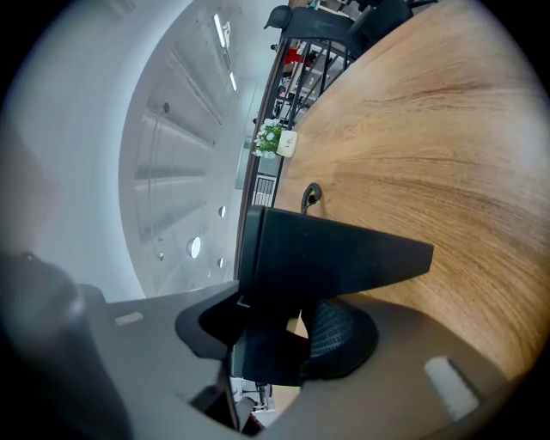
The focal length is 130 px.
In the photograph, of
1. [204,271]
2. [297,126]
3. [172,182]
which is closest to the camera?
[297,126]

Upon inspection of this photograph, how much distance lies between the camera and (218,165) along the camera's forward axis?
5.00m

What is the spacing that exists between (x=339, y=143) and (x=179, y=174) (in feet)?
15.25

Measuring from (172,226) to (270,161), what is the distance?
14.415 feet

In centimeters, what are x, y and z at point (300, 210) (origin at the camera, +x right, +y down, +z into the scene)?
(7.3, -2.8, 40.0)

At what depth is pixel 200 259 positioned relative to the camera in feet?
17.74

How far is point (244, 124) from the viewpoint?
4.50m

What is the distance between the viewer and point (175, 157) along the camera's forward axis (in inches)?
118.27

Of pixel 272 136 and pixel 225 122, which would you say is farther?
pixel 225 122

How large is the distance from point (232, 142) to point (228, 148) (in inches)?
12.03

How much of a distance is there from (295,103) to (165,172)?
3733 mm

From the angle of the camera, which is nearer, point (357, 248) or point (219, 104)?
point (357, 248)

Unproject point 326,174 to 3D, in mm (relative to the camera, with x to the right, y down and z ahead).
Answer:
(113, -103, 279)

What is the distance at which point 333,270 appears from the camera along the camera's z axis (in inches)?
2.89

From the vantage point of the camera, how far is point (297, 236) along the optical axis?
7.3 cm

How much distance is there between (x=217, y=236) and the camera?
6.00m

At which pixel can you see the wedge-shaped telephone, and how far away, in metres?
(331, 259), 0.073 metres

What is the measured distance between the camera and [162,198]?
9.453 feet
